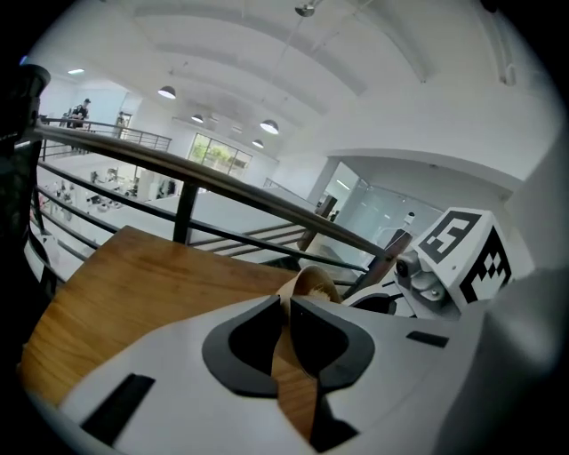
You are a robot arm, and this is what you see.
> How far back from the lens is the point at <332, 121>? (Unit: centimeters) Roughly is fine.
Looks like 267 cm.
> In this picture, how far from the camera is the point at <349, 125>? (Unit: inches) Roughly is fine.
It's 83 in away.
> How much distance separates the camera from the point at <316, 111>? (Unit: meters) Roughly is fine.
3.10 m from the camera.
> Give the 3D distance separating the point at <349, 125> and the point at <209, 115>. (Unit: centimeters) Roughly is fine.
They're about 587 cm apart.
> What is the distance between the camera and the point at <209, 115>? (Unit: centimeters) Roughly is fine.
Somewhere near 440 cm.
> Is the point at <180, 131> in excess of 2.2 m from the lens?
Yes.
